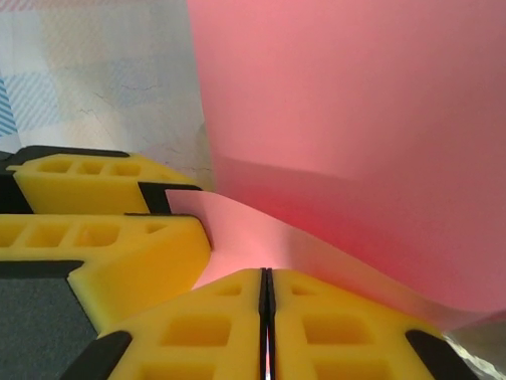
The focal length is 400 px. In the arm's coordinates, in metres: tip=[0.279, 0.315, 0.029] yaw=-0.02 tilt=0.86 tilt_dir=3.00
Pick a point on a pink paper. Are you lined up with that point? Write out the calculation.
Pink paper: pixel (392, 45)
Going straight down, the gripper lands at: (294, 272)
Offset right in the picture ~ 0.016 m
Offset up in the picture ~ 0.056 m
Picture right, in the arm's axes = (cos(yaw), sin(yaw)) = (cos(-0.02), sin(-0.02)) = (1.000, -0.020)
Picture up, in the arm's axes = (-sin(yaw), cos(yaw)) = (0.020, 1.000)
Move = offset right * picture right + offset up * picture up = 0.016 * (1.000, -0.020) + 0.056 * (0.020, 1.000) = (0.017, 0.056) m
New position = tip + move = (0.279, 0.315) + (0.017, 0.056) = (0.296, 0.371) m
Length of the move = sqrt(0.017**2 + 0.056**2) = 0.059 m
Lined up (within 0.02 m)? 0.059 >= 0.02, so no
